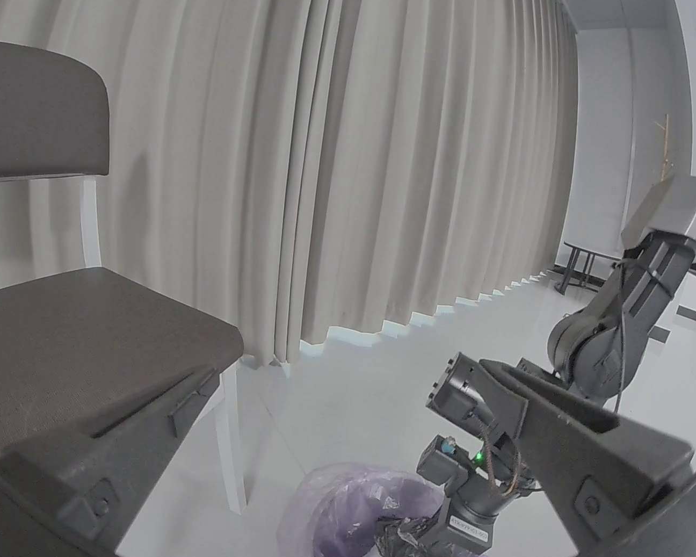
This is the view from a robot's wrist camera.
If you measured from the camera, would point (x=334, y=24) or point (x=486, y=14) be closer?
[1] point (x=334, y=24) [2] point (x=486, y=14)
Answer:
1
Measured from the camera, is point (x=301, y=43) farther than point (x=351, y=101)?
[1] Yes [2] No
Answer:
2
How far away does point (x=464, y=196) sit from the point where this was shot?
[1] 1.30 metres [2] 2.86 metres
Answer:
1
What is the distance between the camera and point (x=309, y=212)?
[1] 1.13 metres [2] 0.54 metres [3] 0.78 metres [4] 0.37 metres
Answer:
3
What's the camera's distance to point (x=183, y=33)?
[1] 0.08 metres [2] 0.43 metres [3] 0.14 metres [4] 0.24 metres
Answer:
2
